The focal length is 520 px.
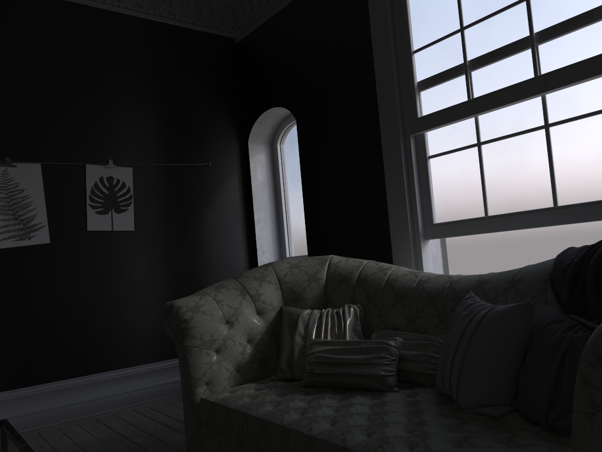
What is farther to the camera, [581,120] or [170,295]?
[170,295]

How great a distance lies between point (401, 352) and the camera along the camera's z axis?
2621 mm

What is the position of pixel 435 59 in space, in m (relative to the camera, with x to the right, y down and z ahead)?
(0.88, -1.15, 3.40)

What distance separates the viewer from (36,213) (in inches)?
165

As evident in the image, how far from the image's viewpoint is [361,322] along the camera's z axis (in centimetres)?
304

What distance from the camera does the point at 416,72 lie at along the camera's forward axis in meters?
3.53

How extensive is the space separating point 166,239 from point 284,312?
6.77 ft

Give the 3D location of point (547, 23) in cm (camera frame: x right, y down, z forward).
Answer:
(133, -115, 281)

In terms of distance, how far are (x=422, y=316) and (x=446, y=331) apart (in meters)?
0.17

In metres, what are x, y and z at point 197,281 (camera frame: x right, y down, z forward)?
(-0.99, 0.43, 4.99)

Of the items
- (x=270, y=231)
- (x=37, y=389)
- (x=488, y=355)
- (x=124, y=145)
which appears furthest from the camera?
(x=270, y=231)

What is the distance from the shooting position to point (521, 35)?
9.63 ft

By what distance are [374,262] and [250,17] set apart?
10.4ft

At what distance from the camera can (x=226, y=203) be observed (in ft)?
17.3

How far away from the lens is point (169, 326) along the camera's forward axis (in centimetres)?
305

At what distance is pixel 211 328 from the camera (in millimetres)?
2983

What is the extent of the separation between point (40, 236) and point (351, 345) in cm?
285

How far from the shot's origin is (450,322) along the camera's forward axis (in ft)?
8.64

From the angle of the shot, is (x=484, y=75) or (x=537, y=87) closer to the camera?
(x=537, y=87)

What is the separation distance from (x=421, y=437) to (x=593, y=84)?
204cm

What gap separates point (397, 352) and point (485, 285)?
55 cm

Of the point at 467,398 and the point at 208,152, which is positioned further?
the point at 208,152

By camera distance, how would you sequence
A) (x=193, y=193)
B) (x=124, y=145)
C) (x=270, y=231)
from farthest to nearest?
(x=270, y=231) → (x=193, y=193) → (x=124, y=145)
